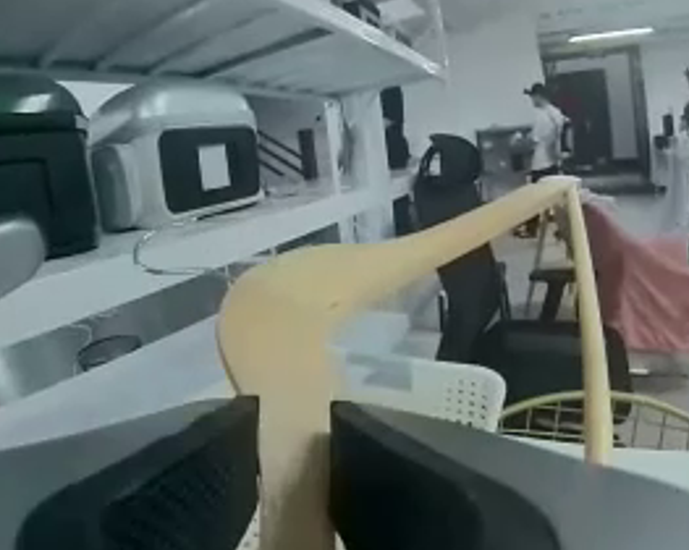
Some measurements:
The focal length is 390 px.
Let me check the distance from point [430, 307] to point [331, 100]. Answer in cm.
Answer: 117.8
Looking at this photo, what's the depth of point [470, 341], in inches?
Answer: 46.7
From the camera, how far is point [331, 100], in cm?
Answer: 189.5
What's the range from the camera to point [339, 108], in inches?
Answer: 76.0
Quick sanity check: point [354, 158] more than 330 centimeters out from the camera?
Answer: No
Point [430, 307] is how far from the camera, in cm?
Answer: 139.8
